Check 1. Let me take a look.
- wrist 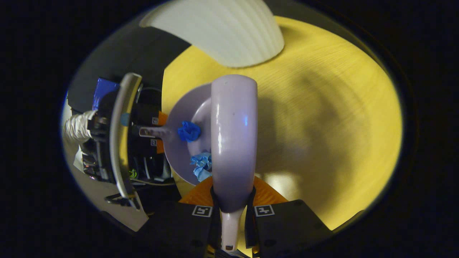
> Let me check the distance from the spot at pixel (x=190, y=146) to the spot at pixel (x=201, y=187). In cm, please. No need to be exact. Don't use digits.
Eighteen centimetres
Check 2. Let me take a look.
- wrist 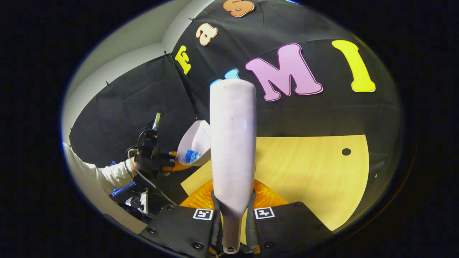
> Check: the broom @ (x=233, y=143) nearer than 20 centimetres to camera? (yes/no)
Yes
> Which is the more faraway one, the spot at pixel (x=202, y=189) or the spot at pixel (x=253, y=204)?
The spot at pixel (x=202, y=189)
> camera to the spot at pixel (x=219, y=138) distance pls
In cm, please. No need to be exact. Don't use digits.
Nine centimetres
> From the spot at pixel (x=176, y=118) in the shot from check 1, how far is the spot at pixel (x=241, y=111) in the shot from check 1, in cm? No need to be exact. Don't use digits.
Twenty-three centimetres
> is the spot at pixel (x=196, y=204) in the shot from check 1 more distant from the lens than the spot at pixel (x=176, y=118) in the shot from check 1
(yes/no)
No
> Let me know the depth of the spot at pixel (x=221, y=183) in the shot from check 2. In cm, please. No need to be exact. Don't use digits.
Nine centimetres
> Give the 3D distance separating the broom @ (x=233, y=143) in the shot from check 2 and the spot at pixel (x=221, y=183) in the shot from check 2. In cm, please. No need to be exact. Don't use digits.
Four centimetres
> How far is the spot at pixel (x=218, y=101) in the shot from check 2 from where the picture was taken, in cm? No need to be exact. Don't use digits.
Eight centimetres
